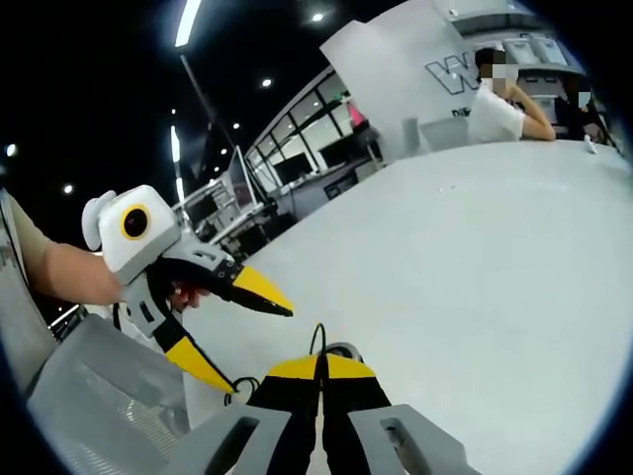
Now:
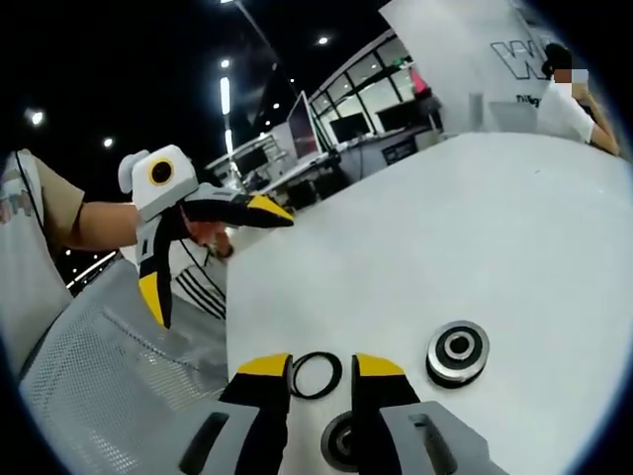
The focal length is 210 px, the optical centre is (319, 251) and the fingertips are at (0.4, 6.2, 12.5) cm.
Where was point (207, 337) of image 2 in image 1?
[178, 384]
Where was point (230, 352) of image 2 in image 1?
[188, 399]
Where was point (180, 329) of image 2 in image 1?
[150, 378]
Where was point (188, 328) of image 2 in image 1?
[159, 377]
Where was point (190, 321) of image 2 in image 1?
[161, 370]
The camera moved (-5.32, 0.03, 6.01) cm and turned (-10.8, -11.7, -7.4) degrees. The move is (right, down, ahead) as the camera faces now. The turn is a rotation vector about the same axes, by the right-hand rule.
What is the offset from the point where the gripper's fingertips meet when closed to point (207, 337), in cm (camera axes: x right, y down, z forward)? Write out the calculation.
Match in image 1: (178, 384)
Lens distortion: too large to triangulate
Depth by eye ≈ 24.1 cm
Right of the camera ≈ -15.4 cm
Down from the camera ≈ 11.9 cm
From the fingertips = (right, down, depth) − fingertips = (-15.4, 11.9, 24.1) − (0.4, 6.2, 12.5) = (-15.8, 5.7, 11.6) cm
Between the fingers? no
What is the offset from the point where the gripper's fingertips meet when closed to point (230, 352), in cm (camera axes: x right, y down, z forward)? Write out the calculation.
Match in image 1: (188, 399)
Lens distortion: too large to triangulate
Depth by eye ≈ 21.1 cm
Right of the camera ≈ -10.4 cm
Down from the camera ≈ 12.0 cm
From the fingertips = (right, down, depth) − fingertips = (-10.4, 12.0, 21.1) − (0.4, 6.2, 12.5) = (-10.8, 5.8, 8.6) cm
Between the fingers? no
